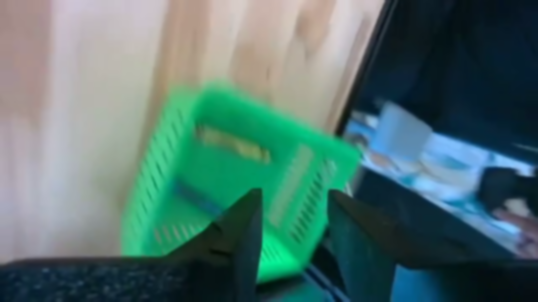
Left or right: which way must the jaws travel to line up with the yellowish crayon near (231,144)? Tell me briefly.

Confirmed: left.

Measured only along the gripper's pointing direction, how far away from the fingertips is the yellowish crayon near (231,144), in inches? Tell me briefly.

About 3.7 in.

